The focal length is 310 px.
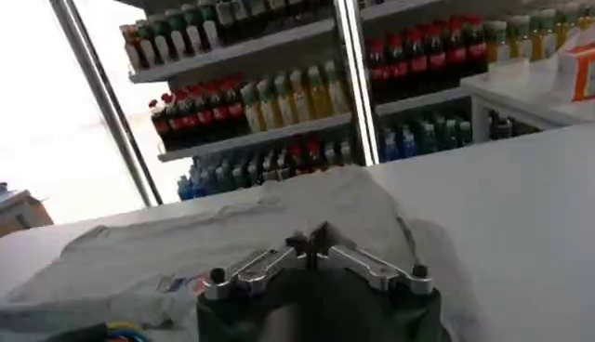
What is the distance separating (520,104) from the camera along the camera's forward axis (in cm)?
68.5

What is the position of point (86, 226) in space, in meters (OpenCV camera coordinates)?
(-0.437, 0.101, 0.623)

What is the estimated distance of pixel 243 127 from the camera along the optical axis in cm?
135.2

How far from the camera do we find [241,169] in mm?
1411

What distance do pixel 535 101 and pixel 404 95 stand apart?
585 mm

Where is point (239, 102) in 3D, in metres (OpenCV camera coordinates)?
(-0.260, -0.313, 1.299)

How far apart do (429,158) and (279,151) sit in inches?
40.41

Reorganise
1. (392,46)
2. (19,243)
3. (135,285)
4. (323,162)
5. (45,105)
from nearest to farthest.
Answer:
(135,285) < (19,243) < (392,46) < (323,162) < (45,105)

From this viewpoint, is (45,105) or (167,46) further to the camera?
(45,105)

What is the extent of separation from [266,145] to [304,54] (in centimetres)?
48.2

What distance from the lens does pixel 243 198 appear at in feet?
1.809

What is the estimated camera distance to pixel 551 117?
0.598m

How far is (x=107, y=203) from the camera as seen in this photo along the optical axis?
7.705 ft

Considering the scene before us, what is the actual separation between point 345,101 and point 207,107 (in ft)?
1.915

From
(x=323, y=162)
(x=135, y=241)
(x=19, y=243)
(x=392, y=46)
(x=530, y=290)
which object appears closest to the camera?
(x=530, y=290)

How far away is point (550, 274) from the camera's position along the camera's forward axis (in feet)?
0.834

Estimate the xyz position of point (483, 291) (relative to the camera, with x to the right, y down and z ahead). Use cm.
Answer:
(15.2, 9.5, 25.4)

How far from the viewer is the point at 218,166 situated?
149.5 cm

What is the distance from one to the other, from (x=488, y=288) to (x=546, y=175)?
22.6 cm

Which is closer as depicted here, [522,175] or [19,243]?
[522,175]

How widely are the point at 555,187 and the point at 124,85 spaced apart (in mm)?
2216

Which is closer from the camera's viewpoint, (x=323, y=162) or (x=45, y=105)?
(x=323, y=162)

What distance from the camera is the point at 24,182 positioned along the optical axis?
7.731 ft
